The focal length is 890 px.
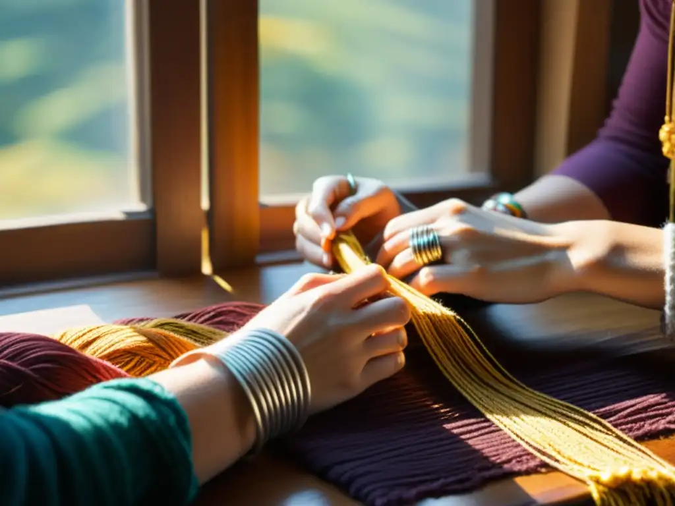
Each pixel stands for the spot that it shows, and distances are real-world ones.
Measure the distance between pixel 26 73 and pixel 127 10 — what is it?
0.52 ft

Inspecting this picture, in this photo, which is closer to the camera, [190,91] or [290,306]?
[290,306]

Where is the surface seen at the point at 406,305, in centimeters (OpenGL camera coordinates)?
(6, -5, -78)

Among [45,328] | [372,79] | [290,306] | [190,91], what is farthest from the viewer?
[372,79]

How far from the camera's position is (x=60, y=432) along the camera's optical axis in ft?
1.75

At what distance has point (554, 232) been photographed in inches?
36.4

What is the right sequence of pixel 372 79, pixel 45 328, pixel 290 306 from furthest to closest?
pixel 372 79 → pixel 45 328 → pixel 290 306

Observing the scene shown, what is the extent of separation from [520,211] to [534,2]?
50 centimetres

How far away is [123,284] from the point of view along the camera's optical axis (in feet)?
3.72

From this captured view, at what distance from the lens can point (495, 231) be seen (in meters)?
0.92

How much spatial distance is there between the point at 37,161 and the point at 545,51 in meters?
0.83

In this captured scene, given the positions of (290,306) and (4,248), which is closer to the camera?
(290,306)

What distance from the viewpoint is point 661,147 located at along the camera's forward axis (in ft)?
3.90

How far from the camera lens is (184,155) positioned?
3.84 feet

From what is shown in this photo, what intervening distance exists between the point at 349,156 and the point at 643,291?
1.95 ft

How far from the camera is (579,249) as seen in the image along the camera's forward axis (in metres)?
0.89

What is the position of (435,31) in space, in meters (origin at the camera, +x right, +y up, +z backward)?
(0.16, 0.35, -1.42)

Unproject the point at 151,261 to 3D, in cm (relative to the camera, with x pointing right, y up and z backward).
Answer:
(-25, -1, -119)

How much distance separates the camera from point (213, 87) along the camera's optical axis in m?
1.17

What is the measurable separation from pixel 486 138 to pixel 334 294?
2.59ft

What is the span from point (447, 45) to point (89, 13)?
0.59 meters

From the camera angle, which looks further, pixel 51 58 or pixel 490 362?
pixel 51 58

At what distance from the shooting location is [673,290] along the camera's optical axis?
0.85 metres
